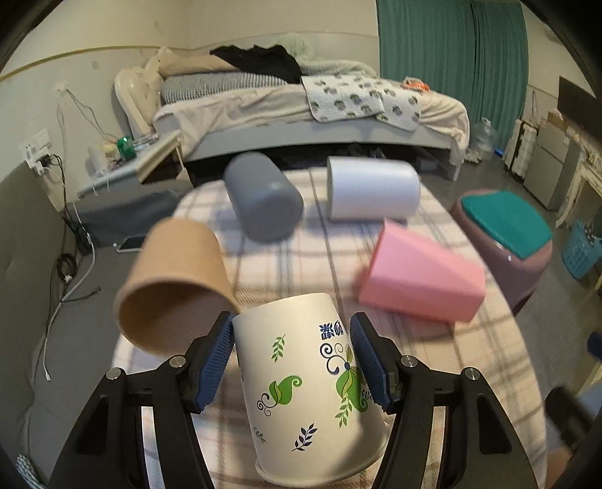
the spot at [300, 76] depth ... 110.4 centimetres.
extra camera distance the spot at [350, 130] compared to the spot at [382, 163] ... 89.6 centimetres.
farther from viewpoint the spot at [238, 192] vs the spot at [166, 326] ... The spot at [238, 192].
measured depth of the spot at [440, 317] ... 15.2 centimetres.
